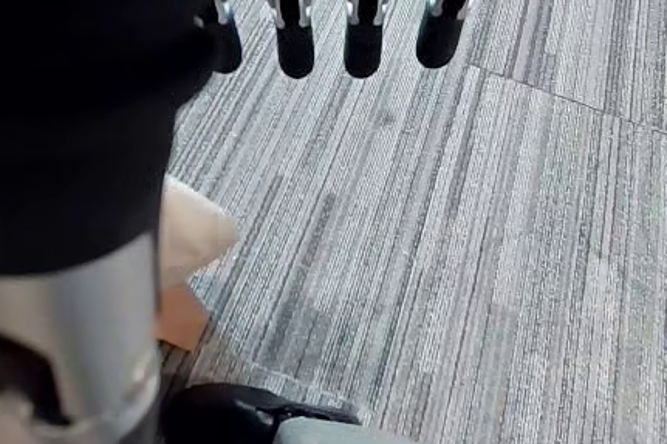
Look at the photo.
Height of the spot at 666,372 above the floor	19.3 in
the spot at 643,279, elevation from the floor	19.8 in
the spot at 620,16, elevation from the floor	21.0 in
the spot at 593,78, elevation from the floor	20.7 in
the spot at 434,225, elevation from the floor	0.0 in
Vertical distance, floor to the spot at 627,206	20.2 in
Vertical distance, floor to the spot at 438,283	0.0 in
